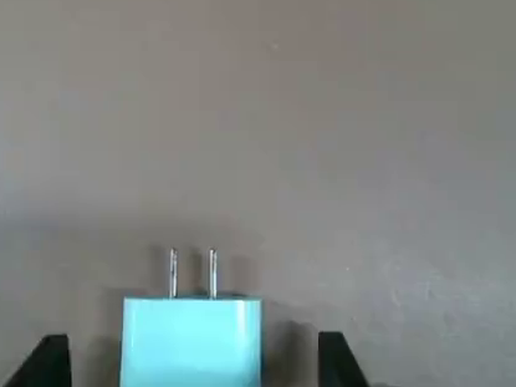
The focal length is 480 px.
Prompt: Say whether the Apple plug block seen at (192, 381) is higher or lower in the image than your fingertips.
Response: lower

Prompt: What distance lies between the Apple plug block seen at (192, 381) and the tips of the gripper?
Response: 17 mm

